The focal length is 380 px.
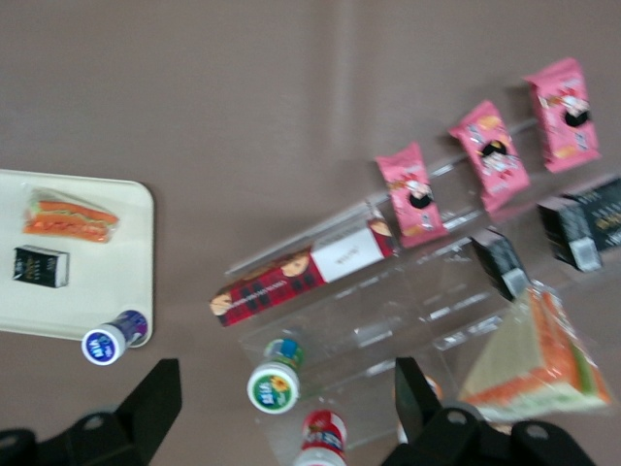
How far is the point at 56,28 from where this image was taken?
54.3cm

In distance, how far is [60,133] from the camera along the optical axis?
56.7 centimetres

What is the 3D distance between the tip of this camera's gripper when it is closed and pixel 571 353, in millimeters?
290

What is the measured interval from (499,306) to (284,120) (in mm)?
411

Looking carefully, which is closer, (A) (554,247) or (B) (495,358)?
(B) (495,358)

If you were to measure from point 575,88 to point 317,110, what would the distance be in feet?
1.028

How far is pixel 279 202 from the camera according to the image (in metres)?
0.550

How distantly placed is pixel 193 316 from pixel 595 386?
0.510m

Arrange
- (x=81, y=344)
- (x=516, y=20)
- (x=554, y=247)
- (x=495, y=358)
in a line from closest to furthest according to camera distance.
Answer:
1. (x=495, y=358)
2. (x=554, y=247)
3. (x=516, y=20)
4. (x=81, y=344)

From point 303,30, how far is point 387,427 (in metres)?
0.606

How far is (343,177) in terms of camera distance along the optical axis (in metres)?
0.536

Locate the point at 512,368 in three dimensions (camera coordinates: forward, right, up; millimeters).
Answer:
(336, 179, -122)

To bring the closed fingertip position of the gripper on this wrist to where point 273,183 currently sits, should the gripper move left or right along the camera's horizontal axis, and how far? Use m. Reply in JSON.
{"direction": "left", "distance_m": 0.051}

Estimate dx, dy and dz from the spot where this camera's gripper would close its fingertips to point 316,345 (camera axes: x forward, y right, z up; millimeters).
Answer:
(420, 13, -118)

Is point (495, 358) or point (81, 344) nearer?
point (495, 358)

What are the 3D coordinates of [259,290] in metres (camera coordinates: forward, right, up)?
(0.456, -0.067, -0.070)

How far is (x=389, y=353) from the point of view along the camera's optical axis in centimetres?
56.7

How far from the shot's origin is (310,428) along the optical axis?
1.321ft

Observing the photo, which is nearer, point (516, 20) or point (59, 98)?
point (516, 20)

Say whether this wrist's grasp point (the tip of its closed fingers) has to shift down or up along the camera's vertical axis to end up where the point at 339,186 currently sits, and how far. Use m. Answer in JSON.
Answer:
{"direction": "up", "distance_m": 0.120}

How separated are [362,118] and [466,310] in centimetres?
31.6

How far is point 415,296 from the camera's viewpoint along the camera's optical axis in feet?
1.802

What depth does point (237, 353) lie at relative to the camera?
1.947 ft

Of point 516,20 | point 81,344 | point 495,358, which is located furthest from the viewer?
point 81,344

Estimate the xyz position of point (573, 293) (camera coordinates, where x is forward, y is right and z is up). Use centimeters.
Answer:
(53.3, 37.3, -8.7)

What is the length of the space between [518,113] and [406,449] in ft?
1.761

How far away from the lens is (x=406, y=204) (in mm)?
468
